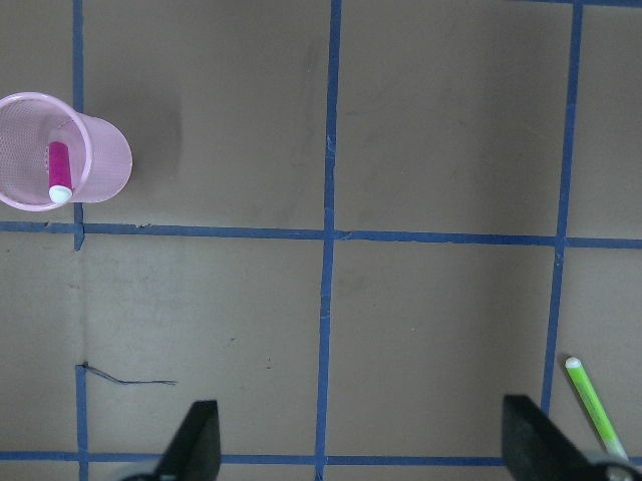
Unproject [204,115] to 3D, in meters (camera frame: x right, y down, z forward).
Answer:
(-0.116, -0.122, 0.454)

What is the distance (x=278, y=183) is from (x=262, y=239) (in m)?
0.058

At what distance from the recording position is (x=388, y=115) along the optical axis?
460 millimetres

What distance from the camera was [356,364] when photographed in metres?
0.485

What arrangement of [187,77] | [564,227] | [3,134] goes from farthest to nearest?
[564,227], [187,77], [3,134]

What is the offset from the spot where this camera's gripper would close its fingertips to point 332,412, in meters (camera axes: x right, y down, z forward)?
(-0.002, 0.123, 0.329)

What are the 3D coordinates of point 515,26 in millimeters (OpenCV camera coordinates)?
(188, -210, 456)

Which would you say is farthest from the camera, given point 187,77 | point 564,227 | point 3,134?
point 564,227

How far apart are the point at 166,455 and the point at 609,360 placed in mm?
518

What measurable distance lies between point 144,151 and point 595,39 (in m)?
0.458

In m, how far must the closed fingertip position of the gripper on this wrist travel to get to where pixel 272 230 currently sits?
0.321

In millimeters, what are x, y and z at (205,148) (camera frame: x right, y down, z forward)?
(-115, -90, 457)

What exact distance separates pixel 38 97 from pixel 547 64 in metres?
0.455

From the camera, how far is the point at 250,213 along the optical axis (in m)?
0.465

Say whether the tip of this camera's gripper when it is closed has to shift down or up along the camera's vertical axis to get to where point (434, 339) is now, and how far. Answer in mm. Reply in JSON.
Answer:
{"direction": "down", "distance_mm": 45}

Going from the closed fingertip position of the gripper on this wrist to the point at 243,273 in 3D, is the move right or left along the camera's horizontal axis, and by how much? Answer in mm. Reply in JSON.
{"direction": "left", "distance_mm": 92}

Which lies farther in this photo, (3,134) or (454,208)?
(454,208)

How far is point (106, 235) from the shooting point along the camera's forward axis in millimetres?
462

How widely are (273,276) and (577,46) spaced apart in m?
0.379

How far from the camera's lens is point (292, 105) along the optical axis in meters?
0.456

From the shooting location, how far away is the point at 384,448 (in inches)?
19.51

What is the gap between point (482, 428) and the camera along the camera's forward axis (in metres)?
0.497

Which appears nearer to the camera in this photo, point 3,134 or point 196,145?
point 3,134

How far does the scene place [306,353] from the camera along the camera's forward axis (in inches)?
18.97

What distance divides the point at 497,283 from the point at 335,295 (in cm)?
16.7

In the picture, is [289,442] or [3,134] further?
[289,442]

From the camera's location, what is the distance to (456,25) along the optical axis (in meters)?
0.453
